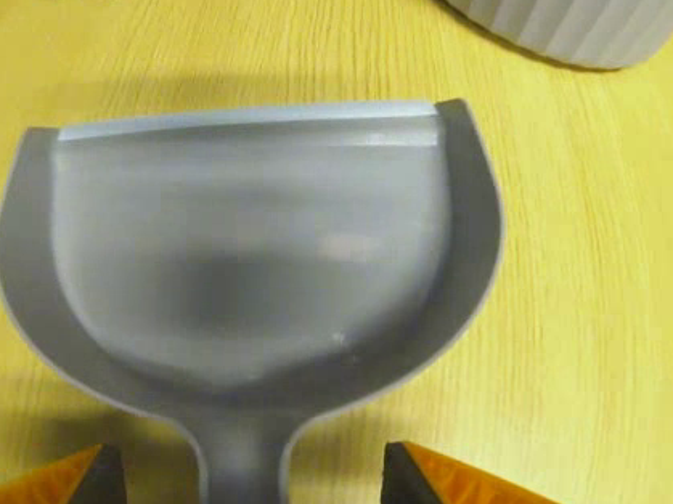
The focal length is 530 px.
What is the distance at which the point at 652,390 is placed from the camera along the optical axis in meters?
0.20

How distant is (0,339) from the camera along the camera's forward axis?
7.26 inches

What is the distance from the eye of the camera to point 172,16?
268mm

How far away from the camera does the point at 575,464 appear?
0.18 m

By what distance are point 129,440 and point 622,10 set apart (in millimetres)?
324

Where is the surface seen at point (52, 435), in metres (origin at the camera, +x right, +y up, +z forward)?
(-0.109, -0.086, 0.171)

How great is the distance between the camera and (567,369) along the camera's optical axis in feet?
0.65

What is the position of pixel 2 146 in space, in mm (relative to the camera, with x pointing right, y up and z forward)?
(-173, 63, 224)

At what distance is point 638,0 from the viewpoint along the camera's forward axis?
203 mm

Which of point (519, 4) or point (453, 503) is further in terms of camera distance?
point (519, 4)

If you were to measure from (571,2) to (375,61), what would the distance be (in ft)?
0.38

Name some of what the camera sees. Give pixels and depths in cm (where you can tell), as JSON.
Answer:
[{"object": "bench", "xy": [657, 289], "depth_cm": 21.5}, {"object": "dustpan", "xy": [252, 265]}]

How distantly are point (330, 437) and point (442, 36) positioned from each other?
24.3 cm

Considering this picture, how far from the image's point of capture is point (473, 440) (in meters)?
0.18

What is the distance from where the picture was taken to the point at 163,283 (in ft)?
0.63

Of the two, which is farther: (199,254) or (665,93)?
(665,93)

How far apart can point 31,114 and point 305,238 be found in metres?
0.17
